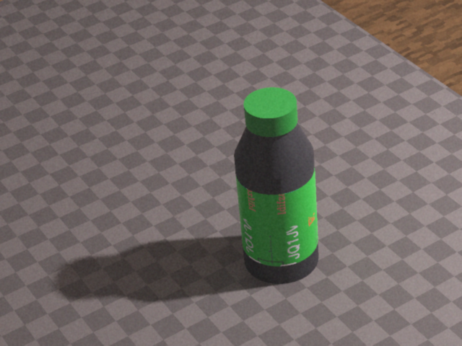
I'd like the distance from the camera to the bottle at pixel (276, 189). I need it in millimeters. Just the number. 710
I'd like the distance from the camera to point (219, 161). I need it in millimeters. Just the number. 856
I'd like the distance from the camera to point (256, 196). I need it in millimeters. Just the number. 716
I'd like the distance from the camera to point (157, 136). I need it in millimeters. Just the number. 883
